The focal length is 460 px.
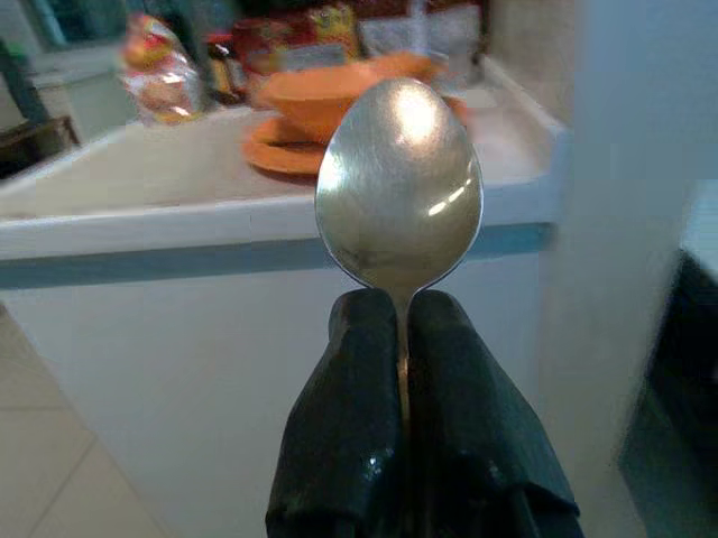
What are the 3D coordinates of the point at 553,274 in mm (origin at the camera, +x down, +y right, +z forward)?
(3, 150, 357)

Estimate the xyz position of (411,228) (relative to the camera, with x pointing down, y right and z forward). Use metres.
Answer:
(-0.011, 0.013, 0.118)

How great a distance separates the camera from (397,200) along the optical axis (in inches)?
4.66

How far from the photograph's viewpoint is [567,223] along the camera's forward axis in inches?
13.03

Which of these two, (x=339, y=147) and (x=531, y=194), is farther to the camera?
(x=531, y=194)

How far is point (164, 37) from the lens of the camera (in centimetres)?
64.9

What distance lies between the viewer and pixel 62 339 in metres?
0.474

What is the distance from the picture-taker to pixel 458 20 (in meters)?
0.568

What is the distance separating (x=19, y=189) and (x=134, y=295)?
0.198 meters

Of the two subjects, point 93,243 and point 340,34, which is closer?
point 93,243

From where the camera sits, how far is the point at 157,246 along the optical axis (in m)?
0.382

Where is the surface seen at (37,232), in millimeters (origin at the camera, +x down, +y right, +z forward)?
(-32, -280, 391)

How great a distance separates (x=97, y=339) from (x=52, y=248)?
0.114 meters

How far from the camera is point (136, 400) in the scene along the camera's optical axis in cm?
52.1

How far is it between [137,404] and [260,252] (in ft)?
0.924

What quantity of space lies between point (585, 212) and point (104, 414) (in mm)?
558

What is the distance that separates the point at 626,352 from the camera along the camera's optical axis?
396 mm

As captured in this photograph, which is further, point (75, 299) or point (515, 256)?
point (75, 299)

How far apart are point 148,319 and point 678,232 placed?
457 millimetres

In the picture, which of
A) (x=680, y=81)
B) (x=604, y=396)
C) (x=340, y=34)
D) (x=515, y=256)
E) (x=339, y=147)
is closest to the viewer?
(x=339, y=147)

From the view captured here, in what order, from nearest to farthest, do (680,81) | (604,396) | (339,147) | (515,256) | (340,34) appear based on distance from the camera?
(339,147)
(680,81)
(515,256)
(604,396)
(340,34)

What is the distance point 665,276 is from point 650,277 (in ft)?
0.037

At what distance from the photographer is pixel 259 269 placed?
390 millimetres
